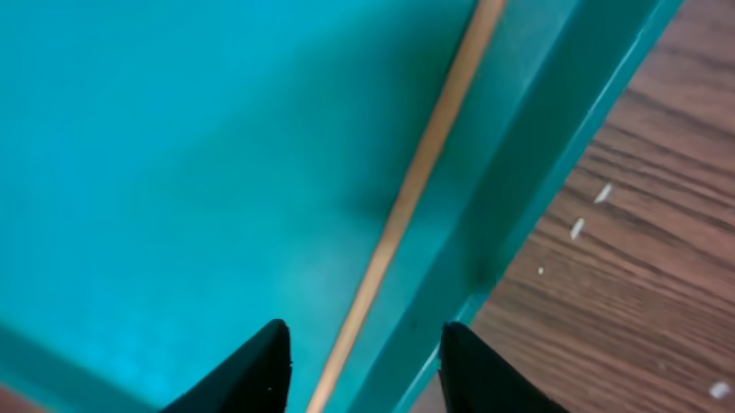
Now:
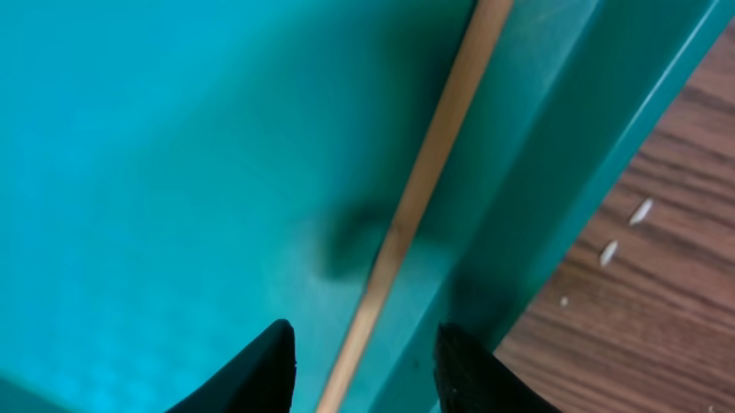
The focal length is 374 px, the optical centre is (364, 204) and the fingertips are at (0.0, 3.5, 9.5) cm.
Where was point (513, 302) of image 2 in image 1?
[495, 268]
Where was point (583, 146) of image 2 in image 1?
[554, 136]
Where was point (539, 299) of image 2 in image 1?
[517, 268]
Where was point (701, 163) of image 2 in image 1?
[649, 154]
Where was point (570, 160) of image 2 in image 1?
[543, 147]
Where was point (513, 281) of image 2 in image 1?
[497, 247]
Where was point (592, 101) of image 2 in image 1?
[561, 101]
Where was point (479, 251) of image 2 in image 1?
[470, 225]
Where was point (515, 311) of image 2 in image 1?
[496, 276]
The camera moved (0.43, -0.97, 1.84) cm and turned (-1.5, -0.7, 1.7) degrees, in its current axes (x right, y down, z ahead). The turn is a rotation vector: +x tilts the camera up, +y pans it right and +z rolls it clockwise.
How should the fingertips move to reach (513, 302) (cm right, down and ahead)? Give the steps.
Same point in image 1: (495, 268)
Lens distortion: small
Corrected for the turn = (495, 268) rotated by (1.5, 0.7, -1.7) degrees = (501, 254)
Parallax in y = 254 - 302 = -48 px
Pixels from centre = 254 - 204 = 50 px
Depth = (focal length * move down - pixels from centre * move ahead) / parallax = (374 * (-0.97) - 50 * 1.84) / (-48) = (-362.78 - 92) / (-48) = -454.78 / (-48) = 9.5 cm
Right of the camera = (x - centre x) * depth / focal length = (513 - 364) * 9.5 / 374 = 3.8 cm
Down from the camera = (y - centre y) * depth / focal length = (302 - 204) * 9.5 / 374 = 2.5 cm
Offset = (right, down, depth) - fingertips = (3.8, 2.5, 9.5) - (0.0, 3.5, 9.5) = (3.8, -1.0, 0.0) cm
Between the fingers? maybe
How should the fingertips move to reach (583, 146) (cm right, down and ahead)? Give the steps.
Same point in image 1: (554, 136)
Lens distortion: small
Corrected for the turn = (554, 136) rotated by (1.5, 0.7, -1.7) degrees = (559, 120)
Parallax in y = 120 - 146 = -26 px
Pixels from centre = 120 - 204 = -84 px
Depth = (focal length * move down - pixels from centre * move ahead) / parallax = (374 * (-0.97) - (-84) * 1.84) / (-26) = (-362.78 - (-154.56)) / (-26) = -208.22 / (-26) = 8.0 cm
Right of the camera = (x - centre x) * depth / focal length = (583 - 364) * 8.0 / 374 = 4.7 cm
Down from the camera = (y - centre y) * depth / focal length = (146 - 204) * 8.0 / 374 = -1.2 cm
Offset = (right, down, depth) - fingertips = (4.7, -1.2, 8.0) - (0.0, 3.5, 9.5) = (4.7, -4.7, -1.5) cm
Between the fingers? no
